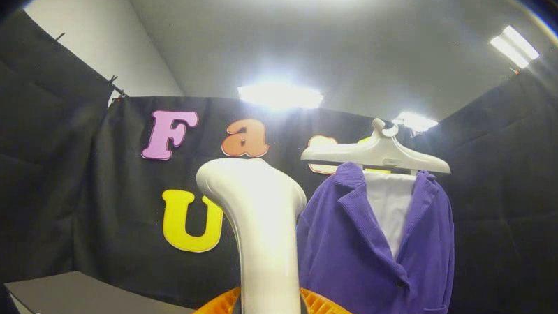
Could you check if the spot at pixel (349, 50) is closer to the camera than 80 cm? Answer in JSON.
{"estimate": false}
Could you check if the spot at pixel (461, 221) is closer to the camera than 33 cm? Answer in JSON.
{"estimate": false}
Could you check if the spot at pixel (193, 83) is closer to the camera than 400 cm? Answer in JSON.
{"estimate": true}
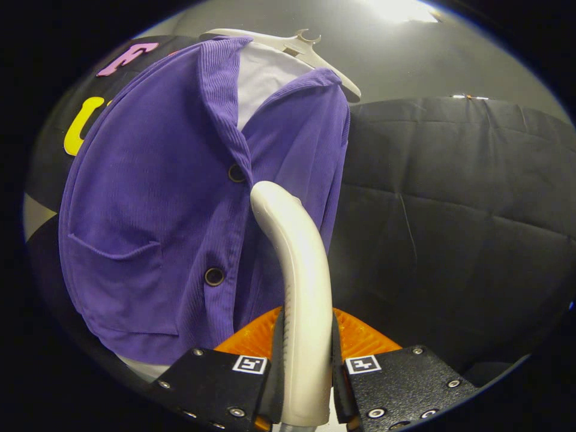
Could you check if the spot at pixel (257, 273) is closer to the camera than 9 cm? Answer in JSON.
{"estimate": false}
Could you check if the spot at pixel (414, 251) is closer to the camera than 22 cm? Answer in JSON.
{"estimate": false}
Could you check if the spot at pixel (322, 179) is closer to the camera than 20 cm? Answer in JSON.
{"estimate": false}
